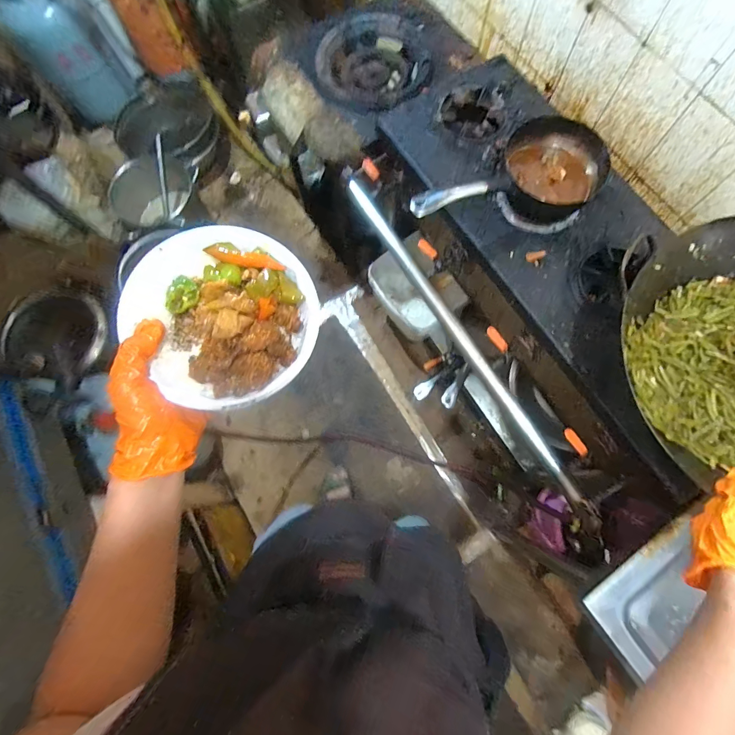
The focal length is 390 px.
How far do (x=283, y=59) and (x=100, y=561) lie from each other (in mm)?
1321

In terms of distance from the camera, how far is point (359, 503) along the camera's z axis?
1.538 meters

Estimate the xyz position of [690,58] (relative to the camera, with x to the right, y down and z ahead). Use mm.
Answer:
(620, -593, 712)

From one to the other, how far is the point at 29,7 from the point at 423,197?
1884 millimetres

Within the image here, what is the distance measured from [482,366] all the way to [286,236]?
1341 millimetres

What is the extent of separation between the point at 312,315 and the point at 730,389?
0.735m

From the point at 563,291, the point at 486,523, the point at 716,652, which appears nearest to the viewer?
the point at 716,652

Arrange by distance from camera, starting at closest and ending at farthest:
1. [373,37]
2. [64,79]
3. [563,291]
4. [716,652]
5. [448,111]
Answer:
[716,652] < [563,291] < [448,111] < [373,37] < [64,79]

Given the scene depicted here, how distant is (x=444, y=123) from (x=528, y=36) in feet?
1.345

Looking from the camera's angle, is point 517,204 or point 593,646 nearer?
point 517,204

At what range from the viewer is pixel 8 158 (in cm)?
115.0

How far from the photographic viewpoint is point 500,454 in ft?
5.080

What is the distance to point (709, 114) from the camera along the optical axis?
0.735 meters

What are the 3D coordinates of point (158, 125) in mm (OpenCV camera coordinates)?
(-992, -1153, 1837)

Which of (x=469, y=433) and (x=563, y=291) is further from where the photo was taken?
(x=469, y=433)

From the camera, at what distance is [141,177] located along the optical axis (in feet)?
5.308

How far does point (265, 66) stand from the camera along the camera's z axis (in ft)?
3.914

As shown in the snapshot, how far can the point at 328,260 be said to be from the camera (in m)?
1.801

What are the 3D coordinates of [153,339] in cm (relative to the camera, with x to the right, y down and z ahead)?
(-18.4, -2.5, 33.7)

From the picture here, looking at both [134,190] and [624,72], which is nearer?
[624,72]

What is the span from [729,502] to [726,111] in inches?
31.35

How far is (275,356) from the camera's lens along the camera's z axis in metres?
0.349

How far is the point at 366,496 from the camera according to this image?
1552 mm
